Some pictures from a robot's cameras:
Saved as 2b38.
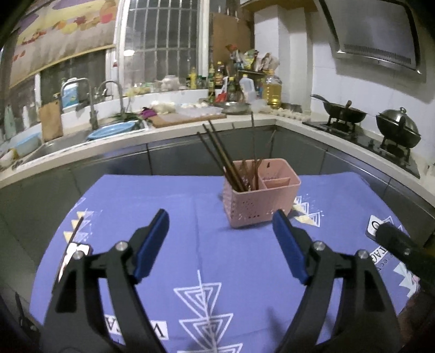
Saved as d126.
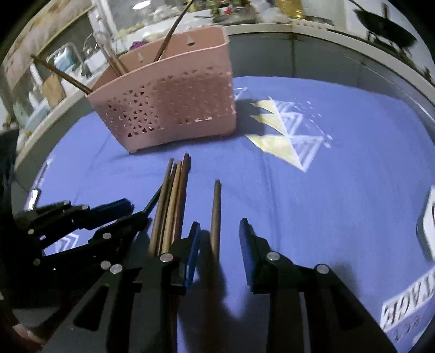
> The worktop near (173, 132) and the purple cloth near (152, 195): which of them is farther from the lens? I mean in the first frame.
worktop
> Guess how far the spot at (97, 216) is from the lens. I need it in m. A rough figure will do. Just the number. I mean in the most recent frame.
0.12
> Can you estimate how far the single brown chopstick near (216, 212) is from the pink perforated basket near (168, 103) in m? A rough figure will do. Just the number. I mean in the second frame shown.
0.11
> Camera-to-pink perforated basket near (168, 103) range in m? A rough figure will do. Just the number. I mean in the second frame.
0.15
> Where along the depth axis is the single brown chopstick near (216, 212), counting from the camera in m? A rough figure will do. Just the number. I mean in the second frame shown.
0.14
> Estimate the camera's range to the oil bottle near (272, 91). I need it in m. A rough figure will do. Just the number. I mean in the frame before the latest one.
1.08
